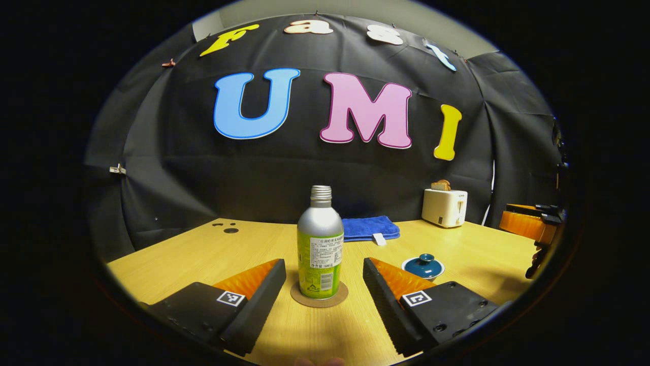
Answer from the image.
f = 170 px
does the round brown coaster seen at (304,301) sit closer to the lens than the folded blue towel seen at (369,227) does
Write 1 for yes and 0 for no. 1
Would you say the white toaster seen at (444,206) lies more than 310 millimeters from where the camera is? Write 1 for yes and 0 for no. 1
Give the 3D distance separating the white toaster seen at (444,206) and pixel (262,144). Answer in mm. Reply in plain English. Pixel (262,144) lies at a distance from the white toaster seen at (444,206) of about 720 millimeters.
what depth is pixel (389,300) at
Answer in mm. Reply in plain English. Relative to the camera, pixel (389,300) sits at a depth of 71 millimeters.
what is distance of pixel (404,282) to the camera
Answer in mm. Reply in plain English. In camera coordinates, pixel (404,282) has a depth of 89 millimeters.
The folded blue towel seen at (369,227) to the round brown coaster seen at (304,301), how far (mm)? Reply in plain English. Measured in 3D, the distance from the folded blue towel seen at (369,227) to the round brown coaster seen at (304,301) is 369 millimeters.
